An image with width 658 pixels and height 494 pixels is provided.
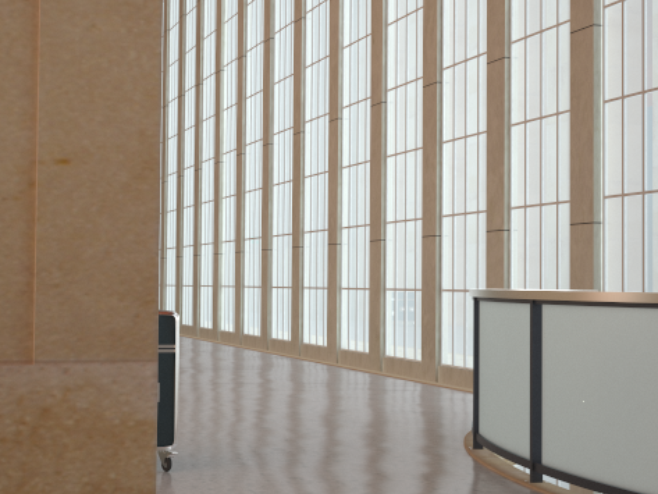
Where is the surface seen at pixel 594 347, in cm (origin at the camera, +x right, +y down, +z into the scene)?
(220, 83, 1033)

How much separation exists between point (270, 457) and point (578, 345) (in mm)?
3795

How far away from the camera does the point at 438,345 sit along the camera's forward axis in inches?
1103

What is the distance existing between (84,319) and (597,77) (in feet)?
58.8

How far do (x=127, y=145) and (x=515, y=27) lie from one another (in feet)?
67.3

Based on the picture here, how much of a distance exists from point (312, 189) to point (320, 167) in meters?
0.96

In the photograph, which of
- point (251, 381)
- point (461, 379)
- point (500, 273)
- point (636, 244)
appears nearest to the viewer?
point (636, 244)

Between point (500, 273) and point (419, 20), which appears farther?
point (419, 20)

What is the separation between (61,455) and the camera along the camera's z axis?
532cm

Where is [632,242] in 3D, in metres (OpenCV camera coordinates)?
(5.10, -0.07, 21.00)

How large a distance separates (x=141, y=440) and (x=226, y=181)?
41019mm

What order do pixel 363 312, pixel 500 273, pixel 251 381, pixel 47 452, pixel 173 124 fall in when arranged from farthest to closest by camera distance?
pixel 173 124
pixel 363 312
pixel 500 273
pixel 251 381
pixel 47 452

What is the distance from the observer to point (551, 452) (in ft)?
36.2

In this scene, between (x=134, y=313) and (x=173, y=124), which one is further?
(x=173, y=124)

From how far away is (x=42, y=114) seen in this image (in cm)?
533

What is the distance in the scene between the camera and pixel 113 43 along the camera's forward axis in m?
5.44

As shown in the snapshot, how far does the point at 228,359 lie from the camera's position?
29.2 meters

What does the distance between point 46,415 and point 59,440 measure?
123 mm

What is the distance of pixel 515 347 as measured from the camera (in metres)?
11.9

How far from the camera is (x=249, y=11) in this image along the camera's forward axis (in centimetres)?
4368

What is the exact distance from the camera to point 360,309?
32.9 meters

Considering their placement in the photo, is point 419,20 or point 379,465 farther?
point 419,20

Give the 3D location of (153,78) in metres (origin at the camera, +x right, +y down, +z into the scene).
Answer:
(-0.79, -0.76, 5.50)
